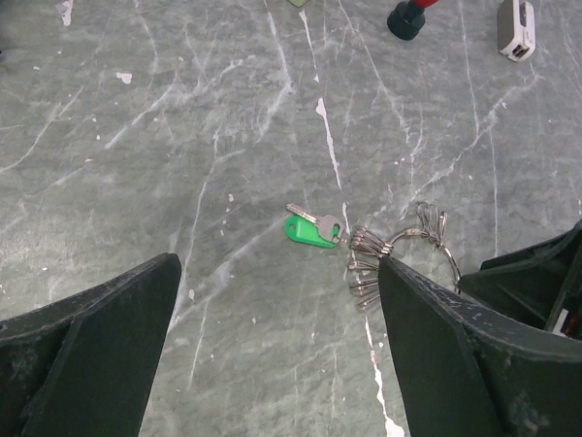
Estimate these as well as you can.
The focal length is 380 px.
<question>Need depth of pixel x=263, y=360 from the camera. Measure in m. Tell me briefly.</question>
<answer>Roughly 0.271 metres from the viewpoint.</answer>
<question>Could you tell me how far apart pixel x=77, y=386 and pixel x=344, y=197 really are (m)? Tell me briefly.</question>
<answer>Straight line: 0.283 metres.</answer>
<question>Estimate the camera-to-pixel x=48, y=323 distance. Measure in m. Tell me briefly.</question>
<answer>Pixel x=48, y=323 sits about 0.083 metres away.</answer>
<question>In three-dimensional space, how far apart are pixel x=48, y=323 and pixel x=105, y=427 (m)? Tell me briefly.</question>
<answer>It comes to 0.035 metres.</answer>
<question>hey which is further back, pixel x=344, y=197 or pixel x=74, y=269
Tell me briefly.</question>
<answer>The farther one is pixel x=344, y=197.</answer>
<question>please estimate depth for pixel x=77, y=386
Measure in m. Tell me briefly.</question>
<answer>Roughly 0.084 metres from the viewpoint.</answer>
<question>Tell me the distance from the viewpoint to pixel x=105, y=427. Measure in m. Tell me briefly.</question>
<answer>I'd estimate 0.098 metres.</answer>
